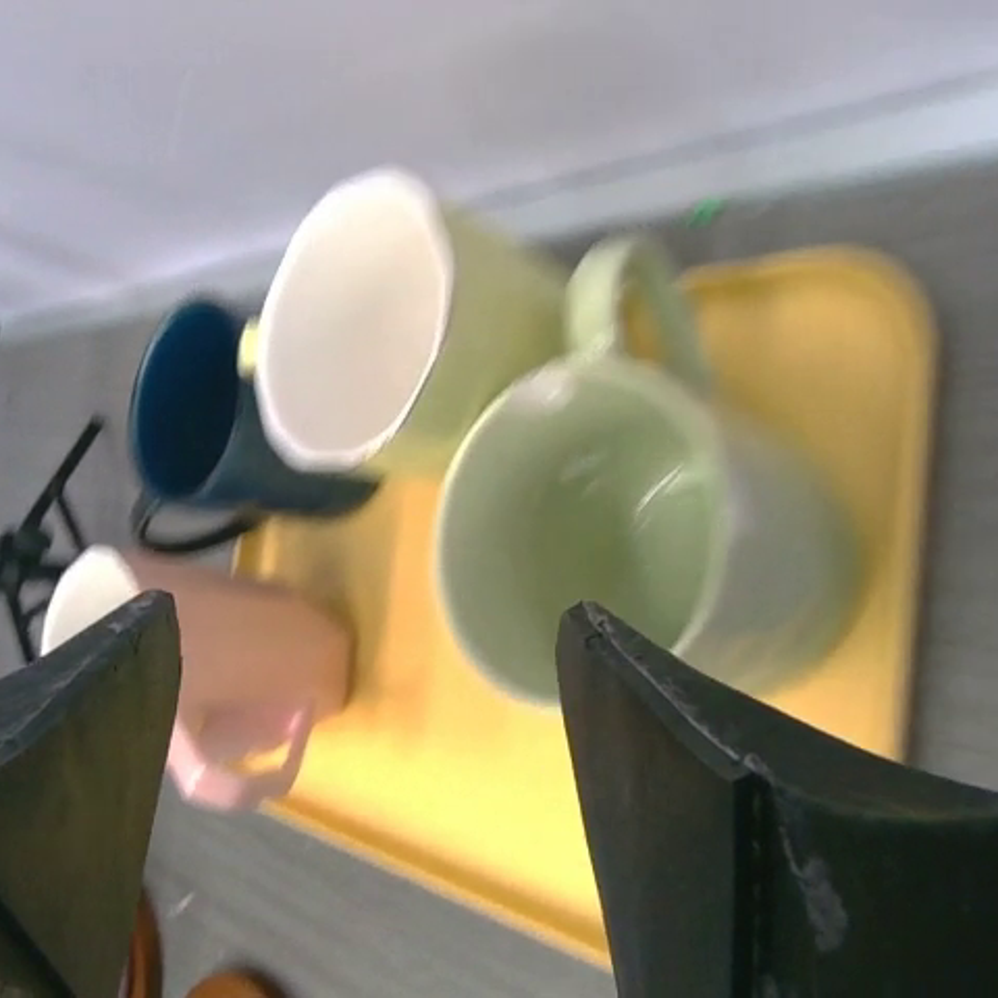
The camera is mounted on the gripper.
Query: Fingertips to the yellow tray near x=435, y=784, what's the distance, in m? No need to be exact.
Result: 0.22 m
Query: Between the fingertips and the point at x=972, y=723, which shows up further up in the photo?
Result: the fingertips
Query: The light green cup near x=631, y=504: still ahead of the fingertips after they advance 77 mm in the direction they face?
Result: yes
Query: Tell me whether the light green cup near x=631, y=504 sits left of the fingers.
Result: no
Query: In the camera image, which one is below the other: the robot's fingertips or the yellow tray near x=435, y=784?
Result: the yellow tray near x=435, y=784
